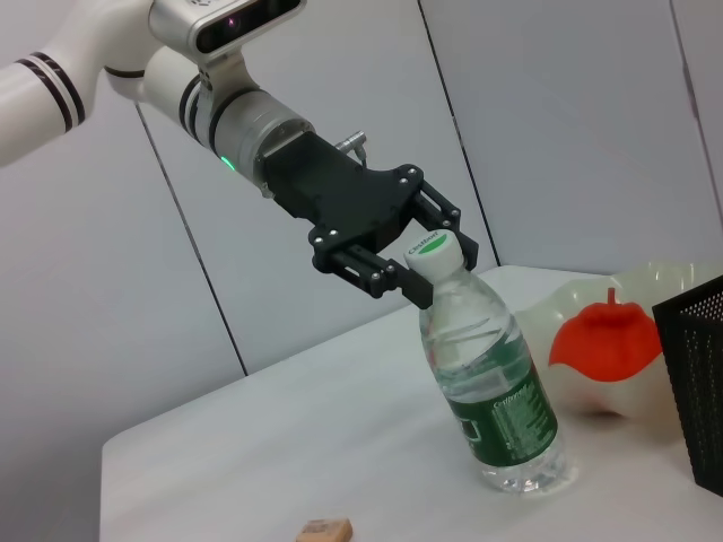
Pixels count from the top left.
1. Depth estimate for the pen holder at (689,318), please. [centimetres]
I'd say 34.5 centimetres.
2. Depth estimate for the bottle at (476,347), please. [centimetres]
I'd say 40.8 centimetres.
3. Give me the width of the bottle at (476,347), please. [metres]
Probably around 0.058 metres.
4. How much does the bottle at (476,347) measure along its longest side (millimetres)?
About 172 millimetres, I think.
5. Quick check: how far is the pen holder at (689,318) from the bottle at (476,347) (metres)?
Estimated: 0.117 metres.
